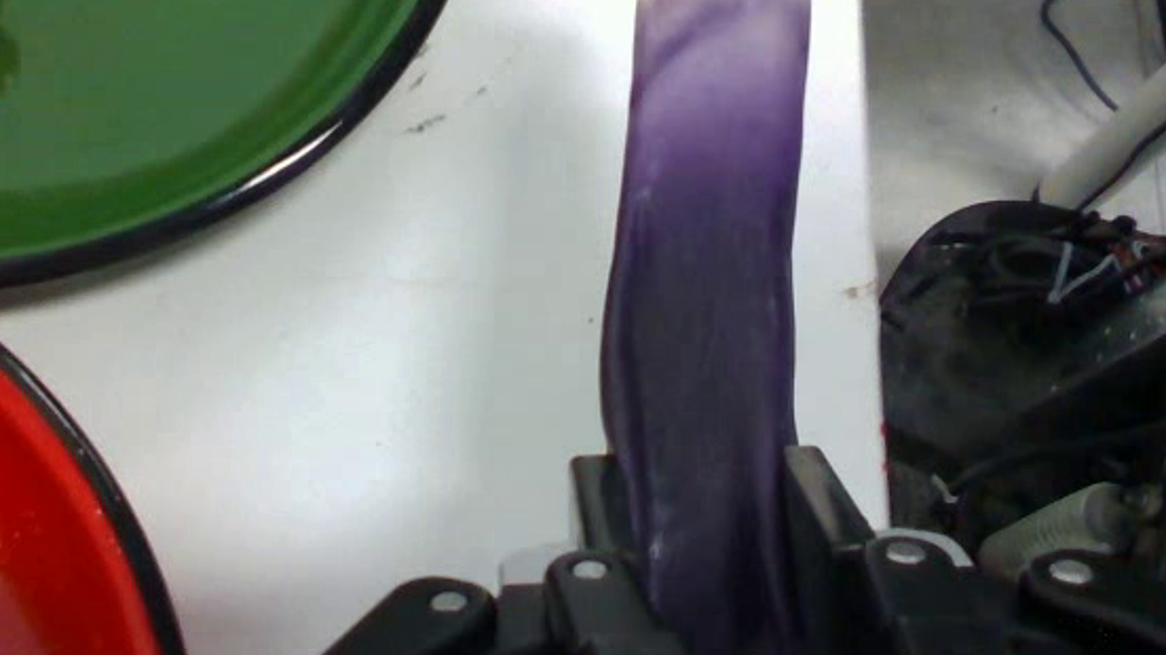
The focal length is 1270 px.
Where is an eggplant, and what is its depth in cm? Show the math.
Position in the image: (698, 330)
Edges: (607, 298), (791, 295)
Apparent size = sqrt((791 - 607)^2 + (298 - 295)^2) = 184 px
Actual size: about 2.7 cm
Depth = focal length * actual size / apparent size = 1270 * 2.7 / 184 = 18.6 cm
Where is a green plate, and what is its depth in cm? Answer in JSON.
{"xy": [163, 39], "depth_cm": 28.8}
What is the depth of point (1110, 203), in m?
0.930
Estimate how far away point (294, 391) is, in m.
0.269
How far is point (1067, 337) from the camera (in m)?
0.776
